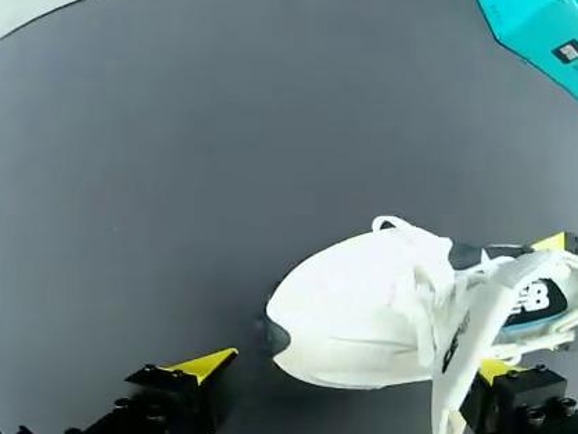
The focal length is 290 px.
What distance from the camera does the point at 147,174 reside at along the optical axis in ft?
0.665

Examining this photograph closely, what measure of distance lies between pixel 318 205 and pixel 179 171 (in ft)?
0.353

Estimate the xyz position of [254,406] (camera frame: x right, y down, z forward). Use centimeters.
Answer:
(-3.2, 13.7, 18.3)

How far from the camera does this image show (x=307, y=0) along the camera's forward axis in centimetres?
25.6

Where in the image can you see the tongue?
(455, 376)

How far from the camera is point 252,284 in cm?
20.1

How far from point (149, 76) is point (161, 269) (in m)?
0.163

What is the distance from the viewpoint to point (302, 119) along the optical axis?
0.228 metres

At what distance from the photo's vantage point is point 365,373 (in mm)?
146

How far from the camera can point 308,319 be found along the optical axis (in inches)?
6.03

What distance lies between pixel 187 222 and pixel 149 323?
0.256ft

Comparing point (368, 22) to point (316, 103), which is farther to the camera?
point (368, 22)

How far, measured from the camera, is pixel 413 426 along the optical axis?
0.636 ft

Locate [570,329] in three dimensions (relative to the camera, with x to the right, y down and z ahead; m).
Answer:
(0.240, 0.095, 0.151)

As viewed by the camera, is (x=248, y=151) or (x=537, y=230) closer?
(x=248, y=151)

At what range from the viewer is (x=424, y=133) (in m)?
0.246

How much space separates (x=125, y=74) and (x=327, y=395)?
320mm

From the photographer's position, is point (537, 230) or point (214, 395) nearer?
point (214, 395)
